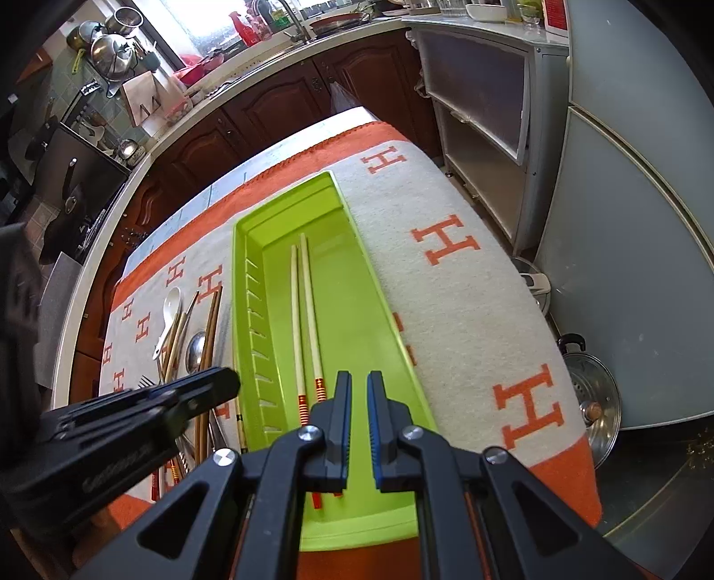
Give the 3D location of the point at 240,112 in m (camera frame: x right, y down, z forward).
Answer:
(-0.424, -0.661, 0.787)

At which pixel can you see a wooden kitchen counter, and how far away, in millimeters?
(267, 101), 787 millimeters

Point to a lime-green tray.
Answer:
(284, 197)

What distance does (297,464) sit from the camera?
0.063m

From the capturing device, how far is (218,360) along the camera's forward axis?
250mm

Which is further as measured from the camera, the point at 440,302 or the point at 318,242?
the point at 318,242

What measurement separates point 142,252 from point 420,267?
624 mm

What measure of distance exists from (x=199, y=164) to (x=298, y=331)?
1.049m

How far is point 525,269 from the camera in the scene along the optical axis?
0.722 meters

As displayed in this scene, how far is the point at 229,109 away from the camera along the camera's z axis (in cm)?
76.4

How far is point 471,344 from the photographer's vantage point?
0.584 ft

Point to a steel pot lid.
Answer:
(598, 402)

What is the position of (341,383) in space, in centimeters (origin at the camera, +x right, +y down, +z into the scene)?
(-0.6, 3.8, 10.9)

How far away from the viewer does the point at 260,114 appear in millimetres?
820

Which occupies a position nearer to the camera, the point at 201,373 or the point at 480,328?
the point at 201,373

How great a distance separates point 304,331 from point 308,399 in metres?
0.059

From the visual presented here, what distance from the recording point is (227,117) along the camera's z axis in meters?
0.783

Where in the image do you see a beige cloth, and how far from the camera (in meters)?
(468,313), 0.190 meters

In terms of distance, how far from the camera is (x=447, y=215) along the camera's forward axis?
239mm

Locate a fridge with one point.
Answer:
(626, 223)

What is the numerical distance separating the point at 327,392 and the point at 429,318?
0.095m

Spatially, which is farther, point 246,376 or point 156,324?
point 156,324
